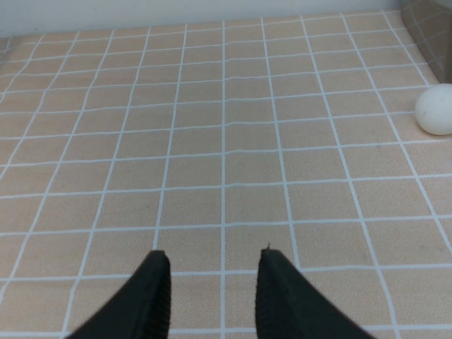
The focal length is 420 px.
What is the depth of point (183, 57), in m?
0.487
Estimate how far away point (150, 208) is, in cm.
32.2
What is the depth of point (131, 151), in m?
0.374
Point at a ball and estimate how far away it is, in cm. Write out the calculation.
Pixel: (442, 108)
Endpoints: (436, 85), (449, 133)
Size in pixels = √((449 − 436)² + (133 − 85)²) = 50 px
Real size ≈ 3.9 cm
Depth = focal length × real size ÷ size in pixels = 420 × 3.9 ÷ 50 = 32.8 cm
